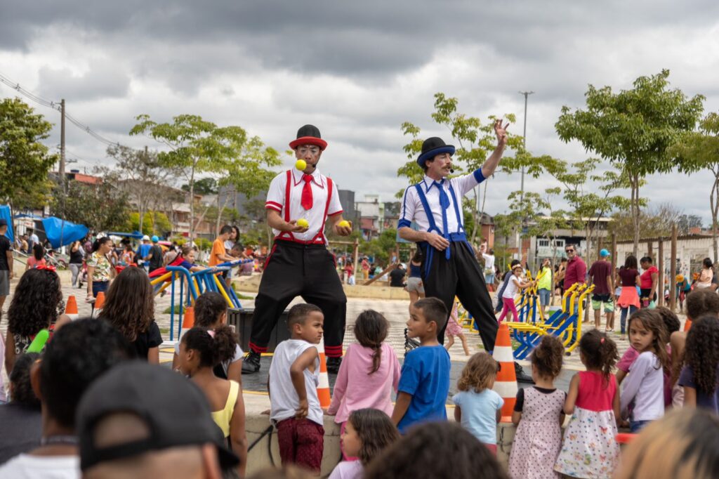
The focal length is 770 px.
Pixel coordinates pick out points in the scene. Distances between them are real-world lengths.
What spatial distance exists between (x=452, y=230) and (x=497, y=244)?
58281mm

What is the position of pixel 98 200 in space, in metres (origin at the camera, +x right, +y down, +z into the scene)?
(-14.74, -2.20, 43.69)

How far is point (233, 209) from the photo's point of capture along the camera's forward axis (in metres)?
64.3

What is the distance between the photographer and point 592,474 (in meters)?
4.41

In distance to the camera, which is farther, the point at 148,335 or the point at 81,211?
the point at 81,211

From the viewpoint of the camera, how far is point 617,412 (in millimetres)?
4617

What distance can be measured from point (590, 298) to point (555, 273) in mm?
6137

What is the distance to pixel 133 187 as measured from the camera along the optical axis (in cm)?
5200

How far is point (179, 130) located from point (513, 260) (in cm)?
1486

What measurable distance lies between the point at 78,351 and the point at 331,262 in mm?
4339

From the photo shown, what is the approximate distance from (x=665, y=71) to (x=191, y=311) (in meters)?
14.6

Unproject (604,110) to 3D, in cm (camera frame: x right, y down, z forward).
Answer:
(545, -287, 1720)

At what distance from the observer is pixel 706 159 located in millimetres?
15625

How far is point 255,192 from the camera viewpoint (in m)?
32.2

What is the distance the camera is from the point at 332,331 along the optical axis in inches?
242

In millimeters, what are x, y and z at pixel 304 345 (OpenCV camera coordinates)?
(-314, 602, 4406)

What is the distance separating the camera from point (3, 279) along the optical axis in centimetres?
1270

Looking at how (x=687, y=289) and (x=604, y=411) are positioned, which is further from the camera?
(x=687, y=289)

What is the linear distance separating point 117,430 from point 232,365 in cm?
316

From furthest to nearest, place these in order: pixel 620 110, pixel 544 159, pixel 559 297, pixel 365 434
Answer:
pixel 559 297 → pixel 544 159 → pixel 620 110 → pixel 365 434

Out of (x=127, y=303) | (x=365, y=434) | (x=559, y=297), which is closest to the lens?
(x=365, y=434)

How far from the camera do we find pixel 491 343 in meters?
5.86

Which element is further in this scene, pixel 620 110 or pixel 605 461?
pixel 620 110
